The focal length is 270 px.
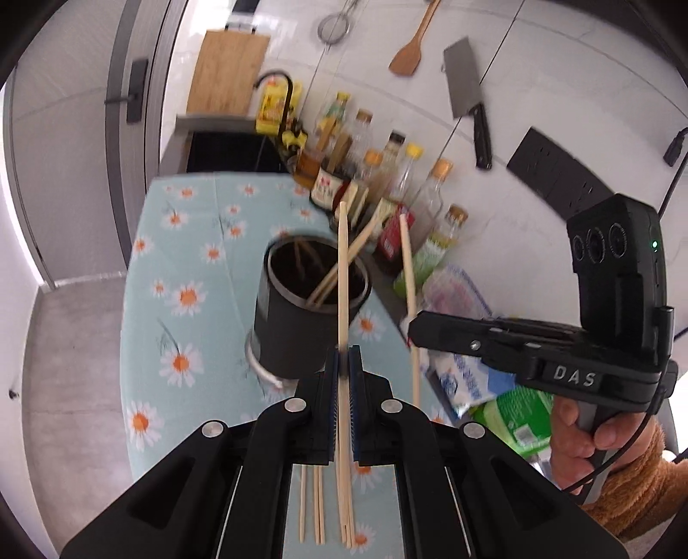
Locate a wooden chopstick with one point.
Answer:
(342,275)

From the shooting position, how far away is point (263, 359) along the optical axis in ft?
0.99

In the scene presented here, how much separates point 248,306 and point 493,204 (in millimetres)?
427

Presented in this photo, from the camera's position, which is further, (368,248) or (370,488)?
(368,248)

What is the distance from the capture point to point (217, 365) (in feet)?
1.00

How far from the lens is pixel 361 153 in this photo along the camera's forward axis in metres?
0.53

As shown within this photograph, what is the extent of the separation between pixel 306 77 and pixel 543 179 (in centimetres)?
101.3

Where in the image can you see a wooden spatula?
[411, 47]

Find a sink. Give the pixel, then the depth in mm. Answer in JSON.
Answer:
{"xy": [232, 151], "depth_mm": 897}

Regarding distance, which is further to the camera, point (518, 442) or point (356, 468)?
point (518, 442)

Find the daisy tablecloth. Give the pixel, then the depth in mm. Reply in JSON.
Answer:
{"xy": [189, 241], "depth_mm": 419}

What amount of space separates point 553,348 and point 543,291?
311 millimetres

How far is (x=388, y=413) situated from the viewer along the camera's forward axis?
0.245 ft

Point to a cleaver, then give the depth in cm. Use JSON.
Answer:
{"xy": [467, 99], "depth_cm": 35.5}

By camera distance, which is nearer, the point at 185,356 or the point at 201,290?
the point at 185,356

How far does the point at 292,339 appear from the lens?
248mm

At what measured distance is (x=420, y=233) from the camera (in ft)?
1.53

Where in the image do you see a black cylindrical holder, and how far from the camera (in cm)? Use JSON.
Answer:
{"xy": [305, 318], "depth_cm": 22.3}

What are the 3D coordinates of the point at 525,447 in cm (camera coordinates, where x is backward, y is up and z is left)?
(-29.1, -25.3, -28.4)

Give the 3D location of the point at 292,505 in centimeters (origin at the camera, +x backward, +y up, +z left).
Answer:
(-21.9, -24.4, 6.0)

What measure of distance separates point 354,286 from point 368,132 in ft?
1.39

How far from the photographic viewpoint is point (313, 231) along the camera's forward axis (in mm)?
561

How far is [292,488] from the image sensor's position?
0.768ft
